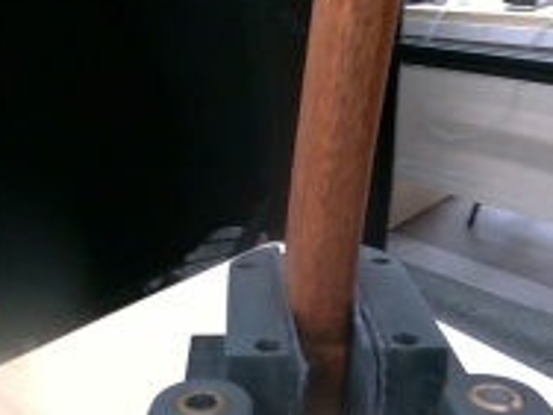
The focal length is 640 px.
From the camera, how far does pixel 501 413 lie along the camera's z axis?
0.067 metres

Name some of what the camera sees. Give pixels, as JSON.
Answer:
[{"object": "wooden handle", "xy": [342, 98]}]

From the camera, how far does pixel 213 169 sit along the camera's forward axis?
69.01 inches

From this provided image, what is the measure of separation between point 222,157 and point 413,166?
57.8cm

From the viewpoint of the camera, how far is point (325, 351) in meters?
0.085

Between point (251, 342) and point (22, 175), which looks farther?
point (22, 175)

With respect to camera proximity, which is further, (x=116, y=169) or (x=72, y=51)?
(x=116, y=169)

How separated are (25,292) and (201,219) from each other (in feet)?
1.686

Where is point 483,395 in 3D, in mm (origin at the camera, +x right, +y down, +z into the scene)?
(23, 21, 71)

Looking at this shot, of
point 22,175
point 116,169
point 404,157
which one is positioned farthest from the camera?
point 404,157

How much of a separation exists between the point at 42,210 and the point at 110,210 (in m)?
0.174

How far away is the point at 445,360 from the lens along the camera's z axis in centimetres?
7.5

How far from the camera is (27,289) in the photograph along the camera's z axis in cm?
148.7

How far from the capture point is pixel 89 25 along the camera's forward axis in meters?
1.435

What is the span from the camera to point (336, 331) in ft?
0.279

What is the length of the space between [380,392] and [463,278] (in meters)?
2.022

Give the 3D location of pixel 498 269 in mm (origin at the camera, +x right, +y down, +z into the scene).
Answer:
(683, 193, 1986)

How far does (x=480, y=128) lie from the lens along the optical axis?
1.729 m
